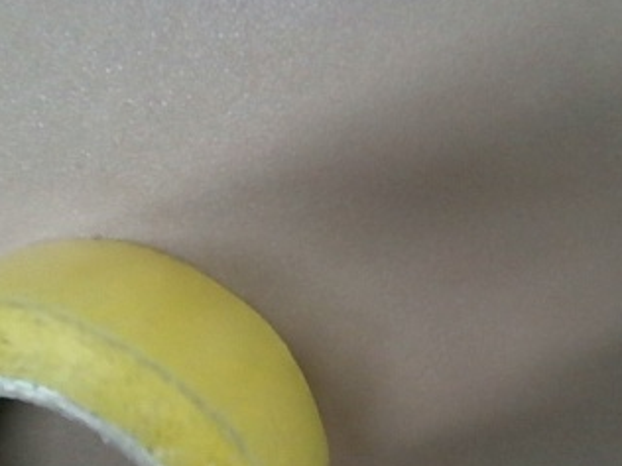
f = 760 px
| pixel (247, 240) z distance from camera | 17.3 cm |
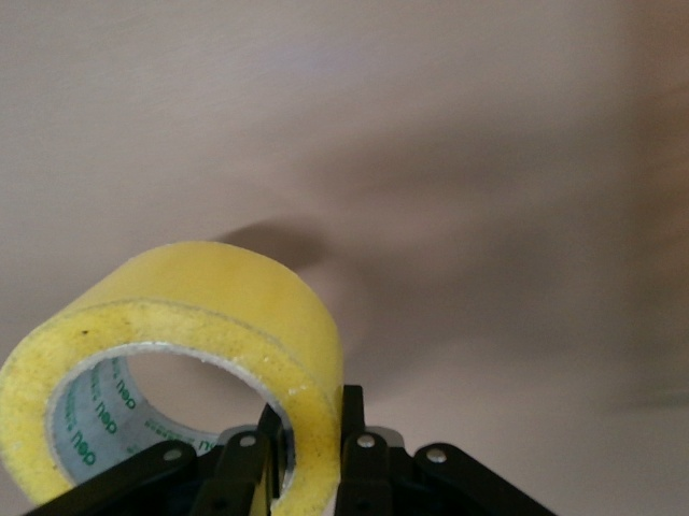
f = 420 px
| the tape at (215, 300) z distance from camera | 11.2 cm |
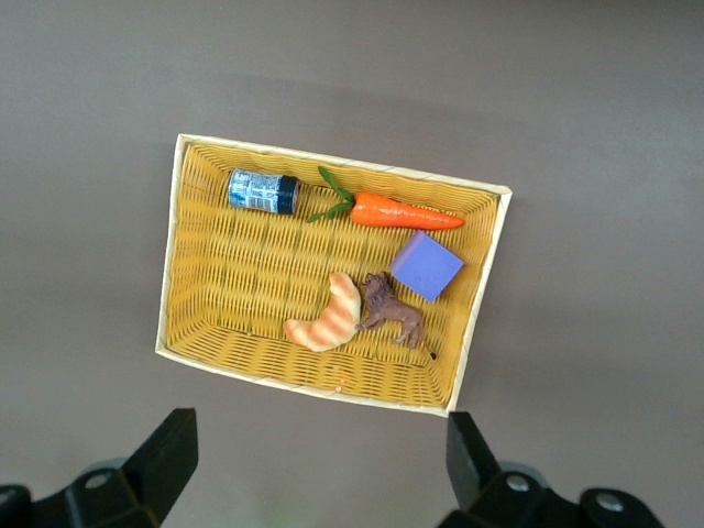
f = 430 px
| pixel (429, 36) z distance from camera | 52.2 cm |
